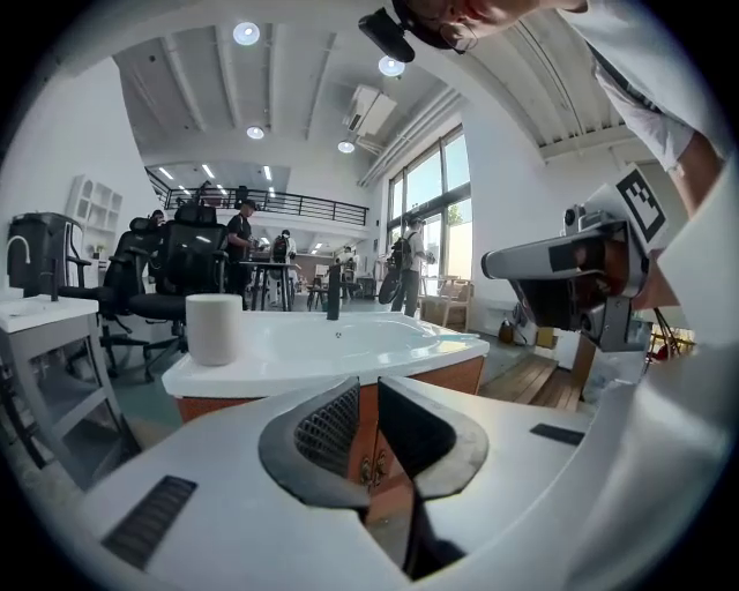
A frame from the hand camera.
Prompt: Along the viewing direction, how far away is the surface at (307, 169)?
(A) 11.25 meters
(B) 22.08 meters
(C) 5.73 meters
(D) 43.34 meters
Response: (C) 5.73 meters

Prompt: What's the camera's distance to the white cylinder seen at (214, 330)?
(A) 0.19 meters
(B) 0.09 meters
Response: (A) 0.19 meters

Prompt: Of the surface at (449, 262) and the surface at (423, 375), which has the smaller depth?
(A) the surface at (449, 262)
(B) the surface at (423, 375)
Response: (B) the surface at (423, 375)

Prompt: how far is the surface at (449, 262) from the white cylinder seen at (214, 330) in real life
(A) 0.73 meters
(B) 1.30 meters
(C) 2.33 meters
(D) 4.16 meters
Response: (D) 4.16 meters

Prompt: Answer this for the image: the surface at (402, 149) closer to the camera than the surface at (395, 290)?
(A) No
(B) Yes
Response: (A) No

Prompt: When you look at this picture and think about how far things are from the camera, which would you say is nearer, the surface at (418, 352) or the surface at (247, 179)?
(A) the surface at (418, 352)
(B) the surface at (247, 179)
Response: (A) the surface at (418, 352)

